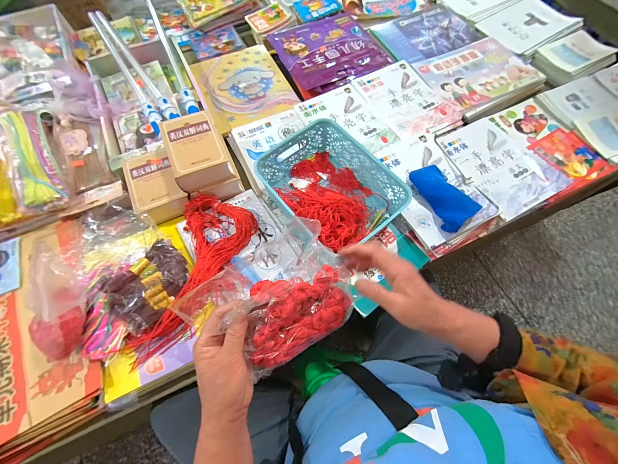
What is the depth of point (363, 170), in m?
0.504
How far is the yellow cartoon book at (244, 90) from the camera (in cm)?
76.2
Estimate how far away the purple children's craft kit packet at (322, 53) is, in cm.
79.9
